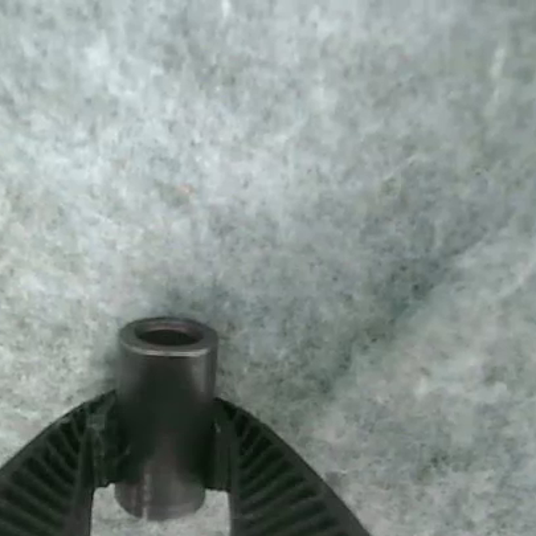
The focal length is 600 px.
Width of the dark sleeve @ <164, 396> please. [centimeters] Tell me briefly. The real-world width of the dark sleeve @ <164, 396> is close to 1.7 centimeters.
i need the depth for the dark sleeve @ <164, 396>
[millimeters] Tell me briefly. In this image, the depth of the dark sleeve @ <164, 396> is roughly 103 millimeters.
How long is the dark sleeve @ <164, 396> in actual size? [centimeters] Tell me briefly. Tip to tip, the dark sleeve @ <164, 396> measures about 3.7 centimeters.
